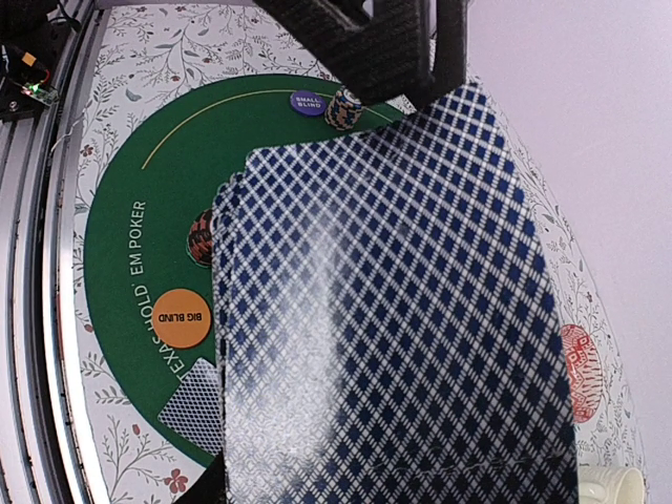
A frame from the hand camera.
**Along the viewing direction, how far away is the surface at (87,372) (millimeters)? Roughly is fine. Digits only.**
217

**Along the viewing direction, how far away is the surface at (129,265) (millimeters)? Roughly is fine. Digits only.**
263

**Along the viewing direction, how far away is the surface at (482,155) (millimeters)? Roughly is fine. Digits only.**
64

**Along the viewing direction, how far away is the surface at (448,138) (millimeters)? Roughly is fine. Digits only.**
67

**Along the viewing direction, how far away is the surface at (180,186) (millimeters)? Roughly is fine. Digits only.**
312

